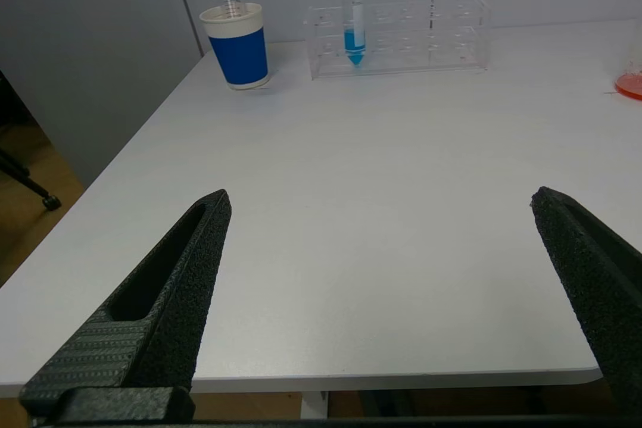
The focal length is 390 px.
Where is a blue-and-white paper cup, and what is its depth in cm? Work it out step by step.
Location: (236, 33)
Edges: (213, 50), (264, 43)
Span in the image = √((264 - 213)² + (50 - 43)²) = 51 px
Actual span ≈ 6.4 cm
Distance = focal length × actual span / span in the image = 390 × 6.4 / 51 = 48.9 cm
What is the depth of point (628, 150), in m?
0.35
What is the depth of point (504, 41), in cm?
57.9
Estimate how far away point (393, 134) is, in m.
0.40
